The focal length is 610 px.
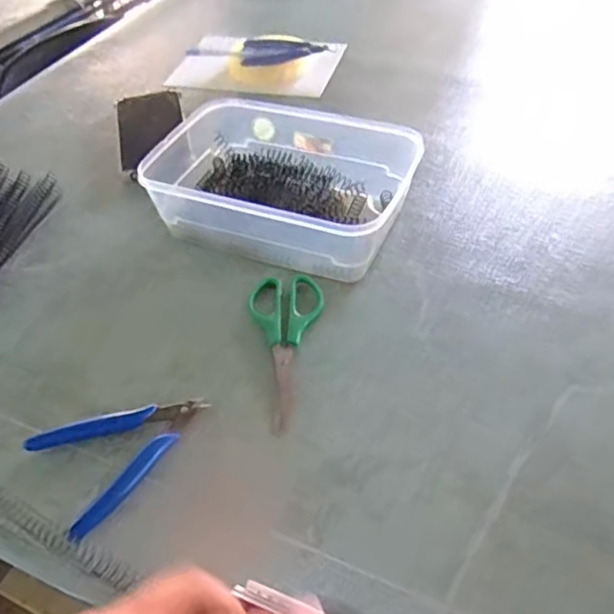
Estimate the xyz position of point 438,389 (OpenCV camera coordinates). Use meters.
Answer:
(0.096, 0.061, 0.450)

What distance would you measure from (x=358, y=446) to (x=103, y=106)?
1.925ft

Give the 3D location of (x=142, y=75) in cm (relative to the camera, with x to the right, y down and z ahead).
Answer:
(-23.5, -33.1, 87.6)

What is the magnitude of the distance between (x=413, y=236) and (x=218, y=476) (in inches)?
11.41

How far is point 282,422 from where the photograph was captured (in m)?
0.435

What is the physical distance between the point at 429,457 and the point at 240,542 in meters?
0.136

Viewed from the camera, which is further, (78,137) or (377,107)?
(377,107)

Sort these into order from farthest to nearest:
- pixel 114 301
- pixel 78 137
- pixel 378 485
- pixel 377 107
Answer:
pixel 377 107 > pixel 78 137 > pixel 114 301 > pixel 378 485

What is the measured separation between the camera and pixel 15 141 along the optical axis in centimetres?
72.9

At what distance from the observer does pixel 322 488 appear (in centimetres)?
40.0

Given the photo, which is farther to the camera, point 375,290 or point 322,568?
point 375,290

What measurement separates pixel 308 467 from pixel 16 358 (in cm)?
26.0

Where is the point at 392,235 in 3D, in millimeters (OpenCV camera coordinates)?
(81, -67, 577)

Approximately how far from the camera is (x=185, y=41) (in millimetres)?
941

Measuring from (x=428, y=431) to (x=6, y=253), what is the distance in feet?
1.404

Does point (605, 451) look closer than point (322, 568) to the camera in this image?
No

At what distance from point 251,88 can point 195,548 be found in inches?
24.81

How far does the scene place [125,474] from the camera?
1.352 ft

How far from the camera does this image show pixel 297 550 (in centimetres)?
37.1

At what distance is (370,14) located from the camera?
4.109 feet

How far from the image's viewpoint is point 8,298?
1.794 feet

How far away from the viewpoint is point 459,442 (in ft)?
1.370

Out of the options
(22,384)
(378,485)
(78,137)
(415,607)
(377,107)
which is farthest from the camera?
(377,107)
